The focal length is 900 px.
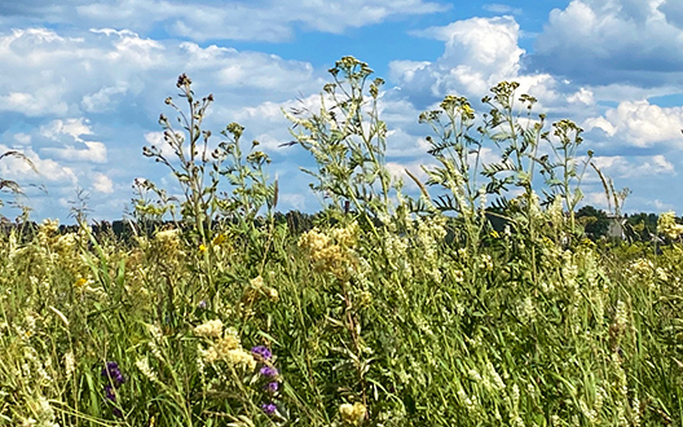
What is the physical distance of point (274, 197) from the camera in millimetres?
4427

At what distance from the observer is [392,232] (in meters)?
3.27

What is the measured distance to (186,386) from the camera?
9.36 ft

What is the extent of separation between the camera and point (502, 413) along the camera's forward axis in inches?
112

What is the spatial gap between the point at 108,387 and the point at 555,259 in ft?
5.84

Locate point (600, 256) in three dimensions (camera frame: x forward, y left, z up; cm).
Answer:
(469, -136, -23)

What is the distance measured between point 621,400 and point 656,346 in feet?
3.66

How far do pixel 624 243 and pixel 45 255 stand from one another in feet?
13.1

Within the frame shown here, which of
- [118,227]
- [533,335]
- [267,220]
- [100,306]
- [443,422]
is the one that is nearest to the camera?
[443,422]

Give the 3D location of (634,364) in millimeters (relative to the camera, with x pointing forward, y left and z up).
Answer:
(3166, -1035, -532)

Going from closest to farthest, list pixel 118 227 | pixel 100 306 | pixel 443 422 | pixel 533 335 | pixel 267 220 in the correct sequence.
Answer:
pixel 443 422
pixel 533 335
pixel 100 306
pixel 267 220
pixel 118 227

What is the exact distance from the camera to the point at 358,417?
233 cm

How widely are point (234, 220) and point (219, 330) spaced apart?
8.44ft

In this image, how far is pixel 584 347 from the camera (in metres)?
2.73

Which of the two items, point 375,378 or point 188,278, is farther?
point 188,278

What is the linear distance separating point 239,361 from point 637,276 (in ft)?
10.1

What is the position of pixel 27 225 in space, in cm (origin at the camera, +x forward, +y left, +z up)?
(707, 245, -10)

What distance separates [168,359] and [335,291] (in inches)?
24.6

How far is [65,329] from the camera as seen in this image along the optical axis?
3.50 metres

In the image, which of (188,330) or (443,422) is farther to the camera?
(188,330)

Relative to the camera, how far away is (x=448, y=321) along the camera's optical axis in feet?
9.79

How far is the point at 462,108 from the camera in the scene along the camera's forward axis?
433cm

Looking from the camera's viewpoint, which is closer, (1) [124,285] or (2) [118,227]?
(1) [124,285]
